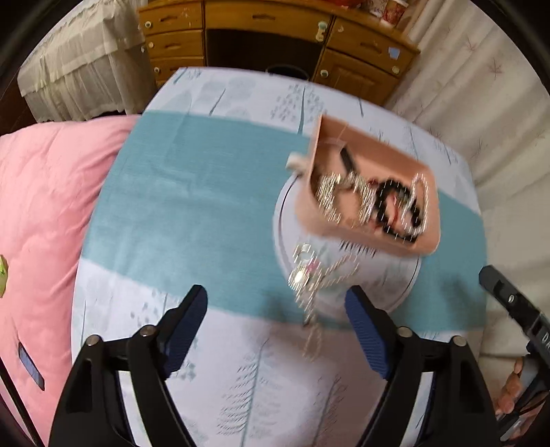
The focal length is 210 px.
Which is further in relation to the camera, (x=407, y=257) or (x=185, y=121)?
(x=185, y=121)

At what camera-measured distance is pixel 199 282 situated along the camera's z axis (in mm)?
195

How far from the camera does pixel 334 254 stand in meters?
0.22

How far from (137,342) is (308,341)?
0.17 metres

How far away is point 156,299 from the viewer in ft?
0.60

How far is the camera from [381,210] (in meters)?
0.22

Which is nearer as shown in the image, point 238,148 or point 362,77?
point 238,148

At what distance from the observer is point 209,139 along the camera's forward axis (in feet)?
0.79

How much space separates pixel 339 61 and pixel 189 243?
0.87 meters

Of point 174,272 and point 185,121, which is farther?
point 185,121

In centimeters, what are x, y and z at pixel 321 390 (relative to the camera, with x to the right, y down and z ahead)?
(5.1, 16.8, 17.8)

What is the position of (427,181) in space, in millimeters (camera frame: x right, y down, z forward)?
(210, -72, 229)

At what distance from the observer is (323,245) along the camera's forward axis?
0.725 feet

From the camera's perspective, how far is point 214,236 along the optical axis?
0.686 ft

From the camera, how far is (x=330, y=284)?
211mm

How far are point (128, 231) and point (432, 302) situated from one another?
396 millimetres

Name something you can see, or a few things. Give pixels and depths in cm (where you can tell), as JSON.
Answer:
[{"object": "silver necklace", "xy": [306, 275]}, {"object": "round white plate", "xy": [388, 275], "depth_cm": 22.2}, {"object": "black bead bracelet", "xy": [395, 206]}, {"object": "pink open box", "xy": [395, 165], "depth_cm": 24.4}, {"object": "teal band", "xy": [189, 206]}, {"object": "pink quilt", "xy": [45, 206]}]

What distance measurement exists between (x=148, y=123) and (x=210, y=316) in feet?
0.90
